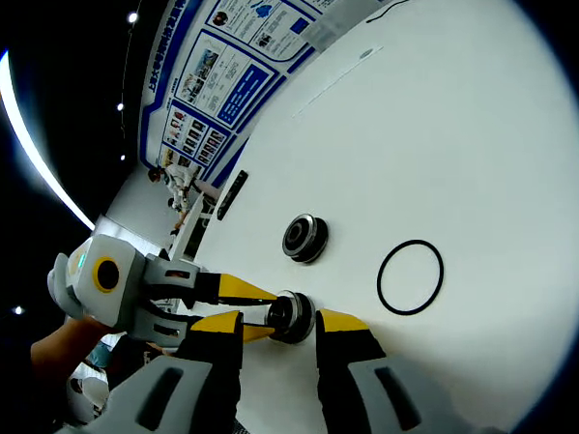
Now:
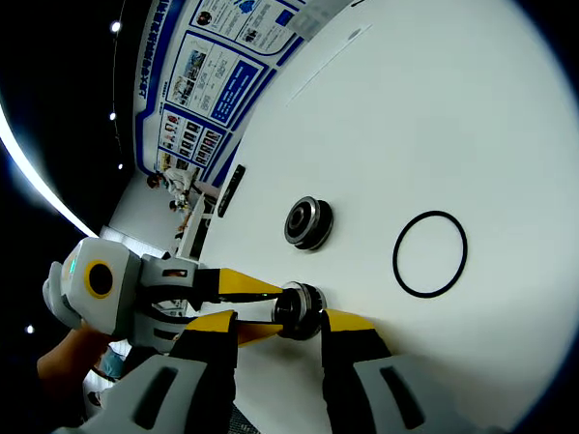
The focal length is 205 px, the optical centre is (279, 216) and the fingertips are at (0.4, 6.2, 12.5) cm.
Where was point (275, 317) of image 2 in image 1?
[268, 321]
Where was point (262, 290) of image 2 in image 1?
[258, 296]
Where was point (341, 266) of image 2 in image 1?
[331, 280]
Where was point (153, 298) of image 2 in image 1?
[153, 295]
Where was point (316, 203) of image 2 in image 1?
[314, 220]
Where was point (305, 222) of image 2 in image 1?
[303, 237]
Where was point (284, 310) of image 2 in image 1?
[277, 316]
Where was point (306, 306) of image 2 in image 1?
[297, 313]
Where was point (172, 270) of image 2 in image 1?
[175, 271]
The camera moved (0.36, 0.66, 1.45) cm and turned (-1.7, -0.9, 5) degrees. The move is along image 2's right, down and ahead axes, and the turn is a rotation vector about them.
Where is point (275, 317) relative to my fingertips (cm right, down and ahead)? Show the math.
Match in image 1: (268, 321)
Lens distortion: small
With the camera's turn undone = (268, 321) rotated by (1.7, 0.9, -5) degrees = (280, 314)
Shift in x = 280 − 275 = 5 px, too small to triangulate
Estimated depth ≈ 13.5 cm
Right of the camera ≈ -0.3 cm
Down from the camera ≈ 7.3 cm
From the fingertips = (right, down, depth) − fingertips = (-0.3, 7.3, 13.5) − (0.4, 6.2, 12.5) = (-0.7, 1.1, 1.0) cm
Between the fingers? maybe
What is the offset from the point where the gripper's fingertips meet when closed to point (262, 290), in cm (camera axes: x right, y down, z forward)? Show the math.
Match in image 1: (258, 296)
Lens distortion: small
With the camera's turn undone = (258, 296) rotated by (1.7, 0.9, -5) degrees = (268, 290)
Shift in x = 268 − 262 = 6 px, too small to triangulate
Estimated depth ≈ 13.6 cm
Right of the camera ≈ -1.2 cm
Down from the camera ≈ 5.2 cm
From the fingertips = (right, down, depth) − fingertips = (-1.2, 5.2, 13.6) − (0.4, 6.2, 12.5) = (-1.6, -1.0, 1.1) cm
Between the fingers? maybe
